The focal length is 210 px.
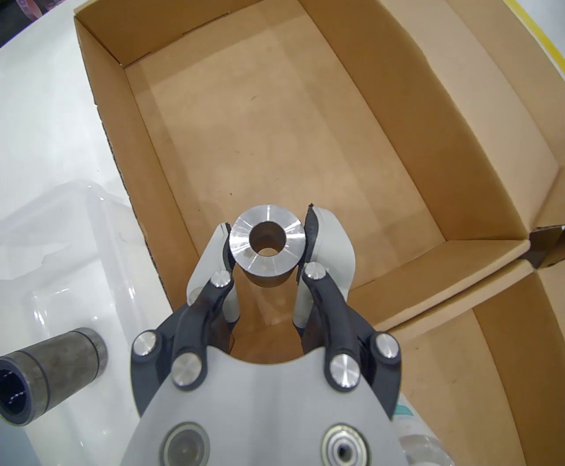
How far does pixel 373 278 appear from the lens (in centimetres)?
17.7

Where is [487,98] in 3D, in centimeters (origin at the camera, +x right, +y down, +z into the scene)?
(15.6, -9.5, 14.3)

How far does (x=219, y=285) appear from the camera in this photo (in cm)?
8.5

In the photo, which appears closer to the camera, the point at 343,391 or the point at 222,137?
the point at 343,391

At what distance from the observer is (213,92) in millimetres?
202

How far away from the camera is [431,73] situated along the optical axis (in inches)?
4.94

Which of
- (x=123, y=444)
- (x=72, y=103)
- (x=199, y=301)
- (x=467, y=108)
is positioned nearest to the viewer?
(x=199, y=301)

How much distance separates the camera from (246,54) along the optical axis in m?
0.20

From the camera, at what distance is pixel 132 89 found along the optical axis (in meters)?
0.21

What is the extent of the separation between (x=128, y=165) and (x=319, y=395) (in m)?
0.17

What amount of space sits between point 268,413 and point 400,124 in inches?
7.92

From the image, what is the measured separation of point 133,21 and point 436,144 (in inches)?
11.07

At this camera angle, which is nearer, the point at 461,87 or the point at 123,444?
the point at 461,87

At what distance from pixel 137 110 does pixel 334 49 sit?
20.2 centimetres

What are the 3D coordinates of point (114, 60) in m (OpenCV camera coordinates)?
(-0.166, -0.167, 0.197)

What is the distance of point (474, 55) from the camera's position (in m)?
0.17

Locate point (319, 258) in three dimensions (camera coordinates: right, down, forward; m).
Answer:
(0.019, 0.015, 0.099)

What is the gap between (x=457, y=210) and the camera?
152 mm

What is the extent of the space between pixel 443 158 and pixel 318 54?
0.501ft

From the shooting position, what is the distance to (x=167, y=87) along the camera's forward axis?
0.21 metres

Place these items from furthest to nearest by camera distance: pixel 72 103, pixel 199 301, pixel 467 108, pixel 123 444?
pixel 72 103
pixel 123 444
pixel 467 108
pixel 199 301

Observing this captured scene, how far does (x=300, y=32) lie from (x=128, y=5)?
15.8 centimetres

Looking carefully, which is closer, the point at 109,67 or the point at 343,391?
the point at 343,391
